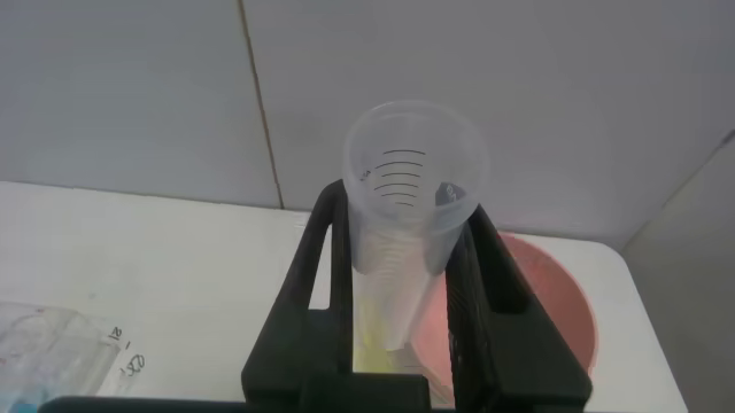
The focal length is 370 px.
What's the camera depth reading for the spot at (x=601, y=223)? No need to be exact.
~407 mm

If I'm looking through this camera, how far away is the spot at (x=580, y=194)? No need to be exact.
~377 mm

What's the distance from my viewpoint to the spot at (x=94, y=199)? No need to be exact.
~448 mm

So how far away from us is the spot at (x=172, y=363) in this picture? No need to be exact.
~325 mm

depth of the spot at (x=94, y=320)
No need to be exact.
~347 mm

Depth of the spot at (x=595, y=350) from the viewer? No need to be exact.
~265 mm

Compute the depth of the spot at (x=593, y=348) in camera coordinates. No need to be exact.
~266 mm

